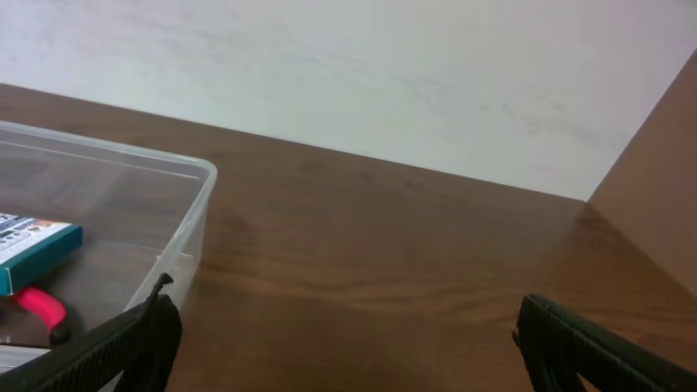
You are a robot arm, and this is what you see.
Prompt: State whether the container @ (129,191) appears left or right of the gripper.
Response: From what I can see, left.

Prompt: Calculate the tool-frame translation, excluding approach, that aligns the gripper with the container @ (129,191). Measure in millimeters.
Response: Shift 185 mm left and 50 mm down.

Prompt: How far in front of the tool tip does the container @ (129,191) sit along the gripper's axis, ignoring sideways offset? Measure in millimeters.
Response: Close to 200 mm.

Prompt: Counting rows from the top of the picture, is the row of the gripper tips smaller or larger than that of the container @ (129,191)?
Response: The row number is larger for the gripper tips.

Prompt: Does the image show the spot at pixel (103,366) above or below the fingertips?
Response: The spot at pixel (103,366) appears below the fingertips in the image.

